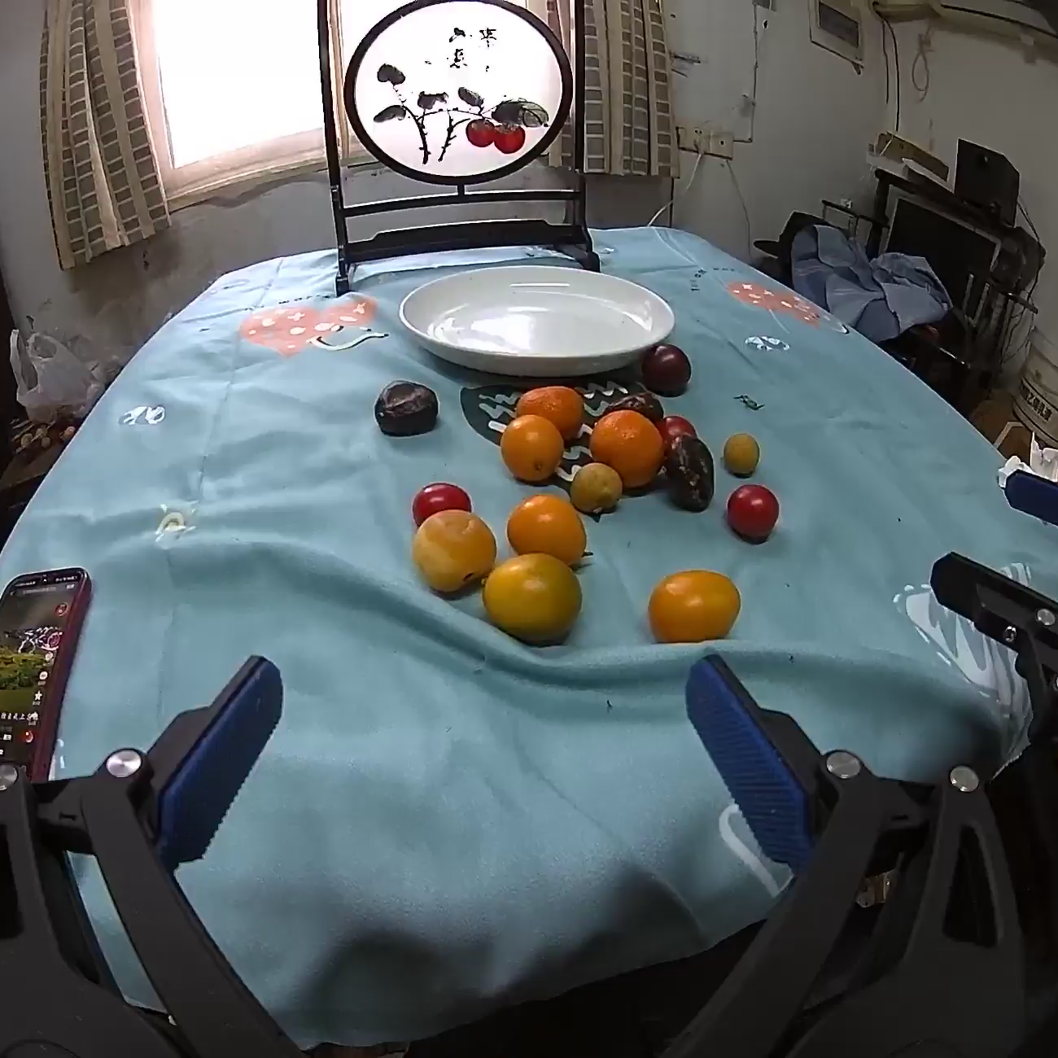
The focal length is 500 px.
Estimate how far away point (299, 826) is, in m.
0.145
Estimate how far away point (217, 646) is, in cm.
21.8
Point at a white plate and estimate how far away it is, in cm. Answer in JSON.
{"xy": [547, 321], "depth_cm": 47.0}
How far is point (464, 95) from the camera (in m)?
0.491
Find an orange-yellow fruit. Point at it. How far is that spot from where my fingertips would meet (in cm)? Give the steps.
Where the fingertips would meet: pixel (480, 646), depth ≈ 13.1 cm
Orange-yellow fruit: pixel (543, 523), depth ≈ 23.5 cm
Ahead = object depth - fingertip depth = 23.5 - 13.1 = 10.4 cm
Right of the fingertips ≈ 2.9 cm
Down from the fingertips ≈ -3.1 cm
Total distance = sqrt(ahead^2 + right^2 + down^2) = sqrt(10.4^2 + 2.9^2 + (-3.1)^2) = 11.2 cm
